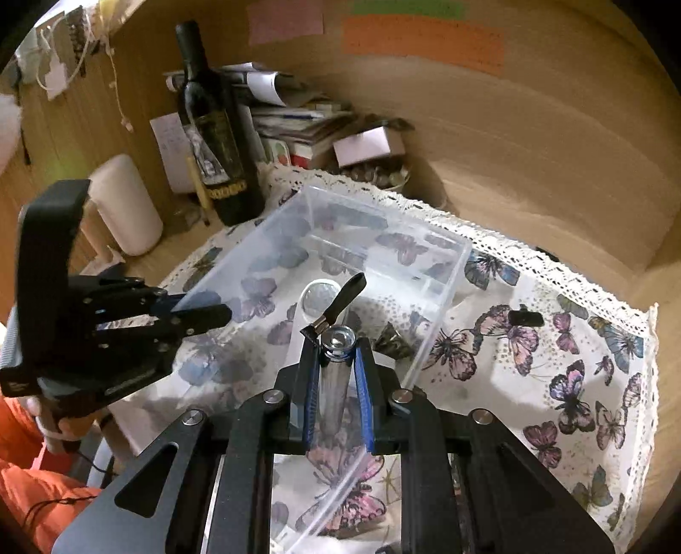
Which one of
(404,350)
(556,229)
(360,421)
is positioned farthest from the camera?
(556,229)

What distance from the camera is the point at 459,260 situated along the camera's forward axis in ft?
0.579

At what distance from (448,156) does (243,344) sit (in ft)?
1.097

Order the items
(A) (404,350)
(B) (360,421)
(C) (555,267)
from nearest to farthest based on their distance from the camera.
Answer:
(B) (360,421) → (A) (404,350) → (C) (555,267)

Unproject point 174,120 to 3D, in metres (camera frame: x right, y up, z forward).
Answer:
(-0.240, 0.243, 0.284)

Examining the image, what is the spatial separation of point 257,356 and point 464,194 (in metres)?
0.332

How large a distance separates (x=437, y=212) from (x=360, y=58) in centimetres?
23.4

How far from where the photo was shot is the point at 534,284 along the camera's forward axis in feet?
0.785

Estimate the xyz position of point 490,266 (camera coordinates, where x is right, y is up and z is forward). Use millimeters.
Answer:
(173, 19, 255)

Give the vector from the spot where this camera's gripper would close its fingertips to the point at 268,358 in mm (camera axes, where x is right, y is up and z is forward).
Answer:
(-57, -28, 85)

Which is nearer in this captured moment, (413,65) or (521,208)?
(413,65)

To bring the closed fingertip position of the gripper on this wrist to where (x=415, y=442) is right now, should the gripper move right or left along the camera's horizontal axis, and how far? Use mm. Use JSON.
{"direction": "right", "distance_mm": 20}

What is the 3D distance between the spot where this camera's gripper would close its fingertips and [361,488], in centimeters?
11.1

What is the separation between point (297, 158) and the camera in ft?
0.999

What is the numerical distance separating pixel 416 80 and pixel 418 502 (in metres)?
0.372

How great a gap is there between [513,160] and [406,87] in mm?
165

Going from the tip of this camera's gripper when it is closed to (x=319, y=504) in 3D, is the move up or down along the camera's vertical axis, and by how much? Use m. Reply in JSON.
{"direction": "down", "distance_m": 0.122}

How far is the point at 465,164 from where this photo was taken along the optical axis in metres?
0.293

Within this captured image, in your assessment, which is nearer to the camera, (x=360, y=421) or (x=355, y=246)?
(x=360, y=421)

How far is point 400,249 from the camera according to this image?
23.5 centimetres

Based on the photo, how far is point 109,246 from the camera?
309 millimetres

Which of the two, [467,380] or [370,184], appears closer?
[467,380]

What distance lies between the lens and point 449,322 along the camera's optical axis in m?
0.225

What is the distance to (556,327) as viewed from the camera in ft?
0.660

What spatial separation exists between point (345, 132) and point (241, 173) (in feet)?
0.450

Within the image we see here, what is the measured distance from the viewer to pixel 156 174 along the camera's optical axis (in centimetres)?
33.6

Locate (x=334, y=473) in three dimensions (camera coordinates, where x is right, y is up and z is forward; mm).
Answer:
(0, -137, 154)
